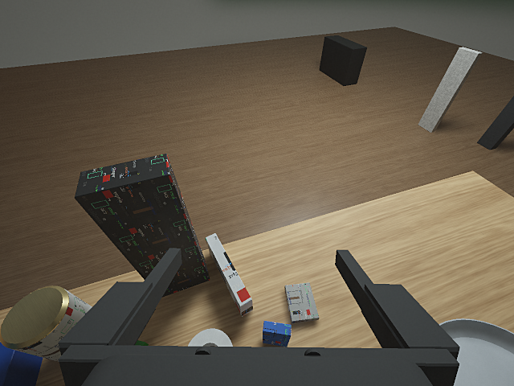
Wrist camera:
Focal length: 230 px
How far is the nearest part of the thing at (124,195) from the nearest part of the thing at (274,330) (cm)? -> 12.3 centimetres
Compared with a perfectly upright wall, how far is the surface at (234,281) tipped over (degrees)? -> 90°
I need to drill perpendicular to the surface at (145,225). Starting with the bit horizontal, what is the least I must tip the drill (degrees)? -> 0°
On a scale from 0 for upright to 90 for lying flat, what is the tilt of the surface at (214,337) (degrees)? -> 90°
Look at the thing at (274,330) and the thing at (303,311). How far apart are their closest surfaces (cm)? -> 1.9 centimetres
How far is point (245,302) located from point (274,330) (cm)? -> 5.9 centimetres
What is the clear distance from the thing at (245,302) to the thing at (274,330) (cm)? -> 3.6 centimetres
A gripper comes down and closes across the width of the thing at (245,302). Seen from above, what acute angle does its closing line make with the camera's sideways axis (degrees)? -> 30°
